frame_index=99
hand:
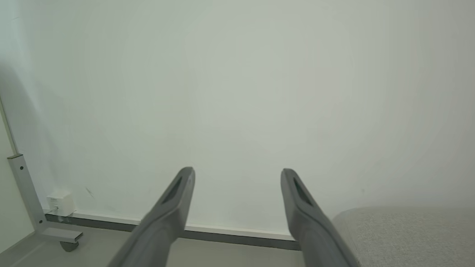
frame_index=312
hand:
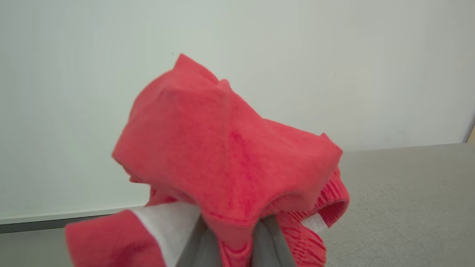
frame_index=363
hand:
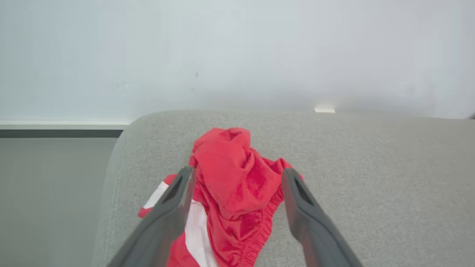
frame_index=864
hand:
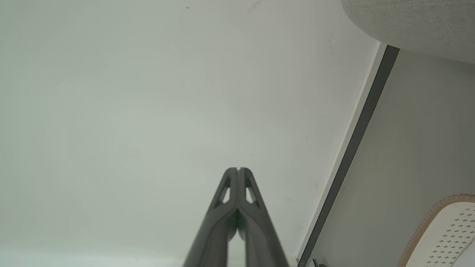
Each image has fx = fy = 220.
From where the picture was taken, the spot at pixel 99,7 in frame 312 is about 598 mm away.
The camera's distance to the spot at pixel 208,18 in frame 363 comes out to 471 mm.
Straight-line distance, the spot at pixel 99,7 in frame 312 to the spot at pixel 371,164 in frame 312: 787 mm.
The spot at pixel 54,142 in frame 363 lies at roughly 670 mm from the camera.
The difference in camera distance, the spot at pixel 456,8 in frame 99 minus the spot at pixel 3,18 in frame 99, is -253 mm.
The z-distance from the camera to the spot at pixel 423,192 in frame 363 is 304 mm.
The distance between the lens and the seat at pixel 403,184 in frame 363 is 309 mm.
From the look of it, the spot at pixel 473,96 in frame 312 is 925 mm from the camera.
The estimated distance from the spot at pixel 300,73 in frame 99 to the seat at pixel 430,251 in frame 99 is 493 mm.
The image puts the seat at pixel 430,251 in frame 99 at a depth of 293 mm.
